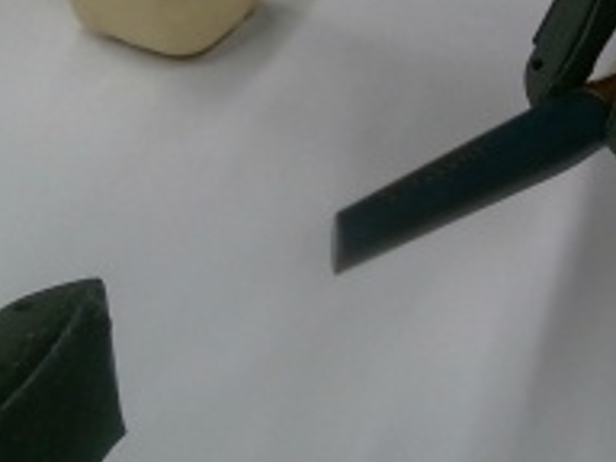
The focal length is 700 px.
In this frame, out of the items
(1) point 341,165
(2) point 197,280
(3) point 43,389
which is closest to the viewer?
(3) point 43,389

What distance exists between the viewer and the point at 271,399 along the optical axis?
22.0cm

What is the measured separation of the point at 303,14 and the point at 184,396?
23.4cm

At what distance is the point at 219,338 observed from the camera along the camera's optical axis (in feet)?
0.776

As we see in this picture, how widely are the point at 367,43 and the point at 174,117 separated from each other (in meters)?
0.109

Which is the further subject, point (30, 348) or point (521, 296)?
point (521, 296)

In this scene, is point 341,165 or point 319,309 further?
point 341,165

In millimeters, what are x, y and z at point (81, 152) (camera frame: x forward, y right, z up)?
(303, -95, 33)

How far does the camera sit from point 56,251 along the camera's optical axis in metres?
0.265

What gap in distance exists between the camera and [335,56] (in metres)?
0.352

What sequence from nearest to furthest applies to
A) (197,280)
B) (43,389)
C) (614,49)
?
(43,389), (197,280), (614,49)

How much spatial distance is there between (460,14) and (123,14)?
17.5 centimetres

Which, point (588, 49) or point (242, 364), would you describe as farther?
point (242, 364)

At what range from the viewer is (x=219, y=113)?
0.321m

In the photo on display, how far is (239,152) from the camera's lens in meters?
0.302

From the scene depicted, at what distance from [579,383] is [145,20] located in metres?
0.246

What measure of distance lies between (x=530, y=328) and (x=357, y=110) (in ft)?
0.442

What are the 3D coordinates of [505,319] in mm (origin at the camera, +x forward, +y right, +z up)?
(240, 70, -31)

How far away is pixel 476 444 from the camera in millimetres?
207

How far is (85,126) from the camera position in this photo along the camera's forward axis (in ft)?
1.036

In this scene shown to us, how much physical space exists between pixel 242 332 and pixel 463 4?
0.801 ft

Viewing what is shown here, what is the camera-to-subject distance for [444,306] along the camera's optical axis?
244 mm

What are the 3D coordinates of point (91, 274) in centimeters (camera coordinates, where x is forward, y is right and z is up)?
(25.7, -7.7, -1.6)
